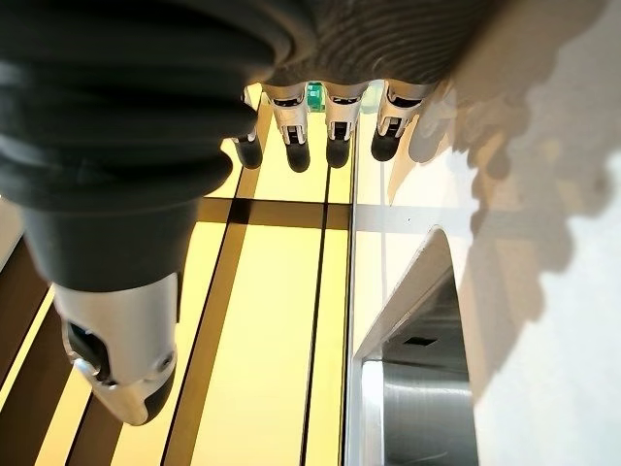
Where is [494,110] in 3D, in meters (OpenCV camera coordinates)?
(0.043, -0.030, 0.067)

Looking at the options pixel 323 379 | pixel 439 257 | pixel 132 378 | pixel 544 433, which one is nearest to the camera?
pixel 544 433

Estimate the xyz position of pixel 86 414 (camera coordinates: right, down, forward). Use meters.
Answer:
(-0.420, 0.330, 0.612)

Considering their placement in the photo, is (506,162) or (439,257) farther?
(439,257)

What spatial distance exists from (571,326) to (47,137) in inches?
3.20

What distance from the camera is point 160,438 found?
0.583m

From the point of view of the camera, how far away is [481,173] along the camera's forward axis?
0.233ft

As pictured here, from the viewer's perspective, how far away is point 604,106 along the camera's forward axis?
40 millimetres

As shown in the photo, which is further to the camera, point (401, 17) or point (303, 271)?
point (303, 271)

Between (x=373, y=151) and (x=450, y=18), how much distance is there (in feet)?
0.262

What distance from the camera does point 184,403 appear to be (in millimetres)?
611

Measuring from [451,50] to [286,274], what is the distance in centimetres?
65.0

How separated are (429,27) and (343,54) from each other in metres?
0.022

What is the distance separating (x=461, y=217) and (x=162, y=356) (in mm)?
81

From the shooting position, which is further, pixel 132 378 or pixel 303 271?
pixel 303 271

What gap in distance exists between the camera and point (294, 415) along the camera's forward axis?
587 mm

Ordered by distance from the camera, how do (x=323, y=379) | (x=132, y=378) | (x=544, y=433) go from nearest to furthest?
(x=544, y=433)
(x=132, y=378)
(x=323, y=379)

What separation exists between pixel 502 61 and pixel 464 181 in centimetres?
2.6

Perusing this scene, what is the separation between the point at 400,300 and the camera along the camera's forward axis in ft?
0.497

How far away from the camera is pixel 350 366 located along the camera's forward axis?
510 mm

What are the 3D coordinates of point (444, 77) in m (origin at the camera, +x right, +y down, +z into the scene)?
(0.045, -0.052, 0.093)

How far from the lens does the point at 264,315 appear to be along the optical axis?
681 mm

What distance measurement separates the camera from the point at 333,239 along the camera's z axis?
75.0cm
